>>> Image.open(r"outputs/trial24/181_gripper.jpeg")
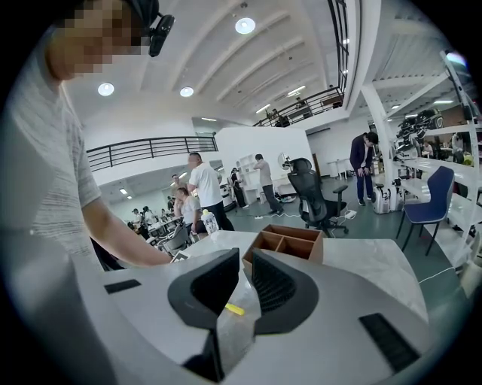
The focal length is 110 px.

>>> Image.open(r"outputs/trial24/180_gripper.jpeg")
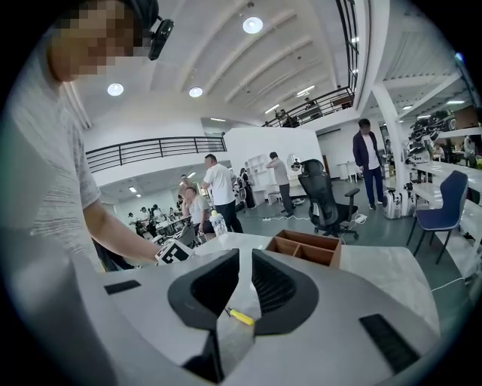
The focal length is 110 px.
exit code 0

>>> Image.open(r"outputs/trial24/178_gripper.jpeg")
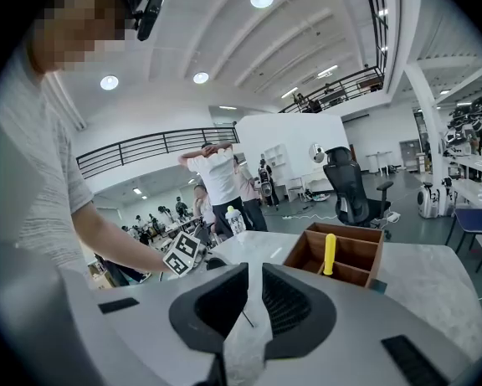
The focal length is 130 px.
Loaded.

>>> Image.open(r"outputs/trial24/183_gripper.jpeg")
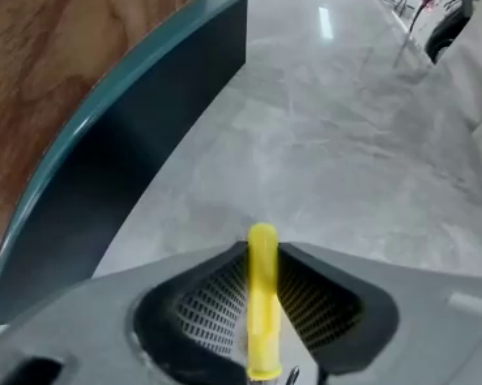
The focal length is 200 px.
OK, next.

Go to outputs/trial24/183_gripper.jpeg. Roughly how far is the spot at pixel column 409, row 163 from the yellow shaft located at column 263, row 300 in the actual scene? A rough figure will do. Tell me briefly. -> Close to 16 cm.
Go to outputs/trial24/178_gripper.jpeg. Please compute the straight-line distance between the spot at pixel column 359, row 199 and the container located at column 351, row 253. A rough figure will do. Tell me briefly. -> Close to 118 cm.
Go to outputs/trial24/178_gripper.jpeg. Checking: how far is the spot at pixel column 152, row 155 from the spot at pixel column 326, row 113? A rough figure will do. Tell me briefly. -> Roughly 612 cm.
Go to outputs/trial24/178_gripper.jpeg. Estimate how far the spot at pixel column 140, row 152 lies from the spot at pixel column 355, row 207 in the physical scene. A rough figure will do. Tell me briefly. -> Just about 528 cm.
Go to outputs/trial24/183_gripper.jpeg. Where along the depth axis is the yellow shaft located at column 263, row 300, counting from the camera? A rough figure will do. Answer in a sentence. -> The yellow shaft located at column 263, row 300 sits about 11 cm away.
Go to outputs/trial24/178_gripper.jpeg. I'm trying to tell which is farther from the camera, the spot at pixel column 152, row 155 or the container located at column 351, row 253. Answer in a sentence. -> I'd go with the spot at pixel column 152, row 155.
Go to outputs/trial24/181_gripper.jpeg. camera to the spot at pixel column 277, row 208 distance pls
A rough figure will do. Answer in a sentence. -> That's 301 cm.
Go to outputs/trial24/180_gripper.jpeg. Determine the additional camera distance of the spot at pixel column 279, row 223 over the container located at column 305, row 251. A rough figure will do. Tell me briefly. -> 219 cm, approximately.
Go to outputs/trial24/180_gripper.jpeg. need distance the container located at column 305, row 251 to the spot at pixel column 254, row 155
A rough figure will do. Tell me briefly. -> Somewhere around 449 cm.
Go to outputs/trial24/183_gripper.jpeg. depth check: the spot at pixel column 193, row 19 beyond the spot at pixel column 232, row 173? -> no
